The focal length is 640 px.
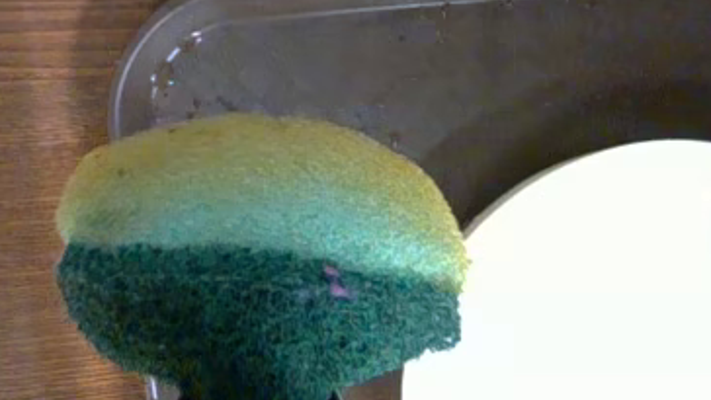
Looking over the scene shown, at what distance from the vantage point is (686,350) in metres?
0.289

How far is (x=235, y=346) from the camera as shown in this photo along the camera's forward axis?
7.5 centimetres

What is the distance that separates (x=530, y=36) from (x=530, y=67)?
0.039ft

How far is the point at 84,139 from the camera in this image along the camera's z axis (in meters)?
0.223

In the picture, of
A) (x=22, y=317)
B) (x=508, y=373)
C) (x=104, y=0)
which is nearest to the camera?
(x=104, y=0)

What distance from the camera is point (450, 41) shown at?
9.46 inches

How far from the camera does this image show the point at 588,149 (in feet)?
0.874

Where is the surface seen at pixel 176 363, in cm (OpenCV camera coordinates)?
(-2.2, 2.0, 7.5)

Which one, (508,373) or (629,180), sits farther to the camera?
(508,373)

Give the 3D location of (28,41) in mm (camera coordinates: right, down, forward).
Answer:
(-116, -56, 208)

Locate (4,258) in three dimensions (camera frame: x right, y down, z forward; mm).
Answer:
(-135, 23, 230)

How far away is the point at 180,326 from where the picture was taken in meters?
0.074

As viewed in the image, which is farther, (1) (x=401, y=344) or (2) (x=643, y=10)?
(2) (x=643, y=10)

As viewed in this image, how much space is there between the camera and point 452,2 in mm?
235

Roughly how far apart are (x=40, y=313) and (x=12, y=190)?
0.168ft

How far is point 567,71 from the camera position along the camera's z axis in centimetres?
25.4

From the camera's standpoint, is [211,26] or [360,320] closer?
[360,320]

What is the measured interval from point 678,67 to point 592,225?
7.2 cm

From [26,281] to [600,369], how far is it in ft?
0.773

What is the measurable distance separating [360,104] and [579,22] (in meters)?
0.089

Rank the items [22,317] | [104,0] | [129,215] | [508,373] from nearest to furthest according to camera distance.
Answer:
1. [129,215]
2. [104,0]
3. [22,317]
4. [508,373]

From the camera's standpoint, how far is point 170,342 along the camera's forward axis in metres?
0.075

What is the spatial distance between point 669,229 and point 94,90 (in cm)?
22.6
